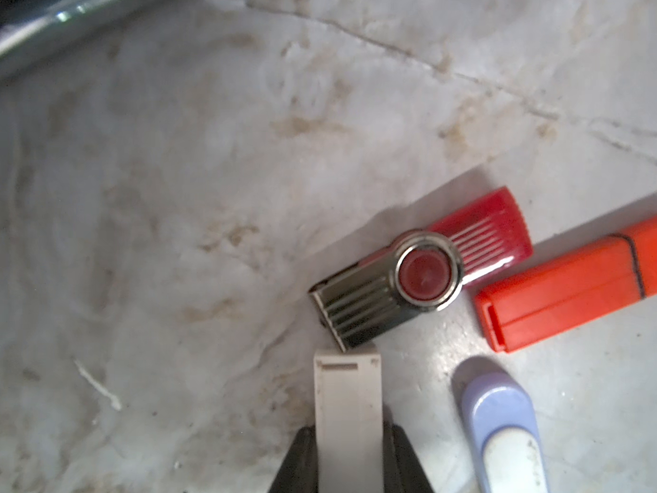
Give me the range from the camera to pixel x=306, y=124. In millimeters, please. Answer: Roughly 76 millimeters from the viewpoint.
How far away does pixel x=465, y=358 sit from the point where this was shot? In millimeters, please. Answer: Somewhere near 83 millimeters.
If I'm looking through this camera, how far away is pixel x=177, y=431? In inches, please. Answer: I'd estimate 3.5 inches.
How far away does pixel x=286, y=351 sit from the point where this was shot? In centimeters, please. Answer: It's 8.5 centimeters away.
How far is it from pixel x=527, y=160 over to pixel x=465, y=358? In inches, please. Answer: Around 2.0 inches.
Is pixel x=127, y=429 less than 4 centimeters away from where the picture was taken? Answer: no
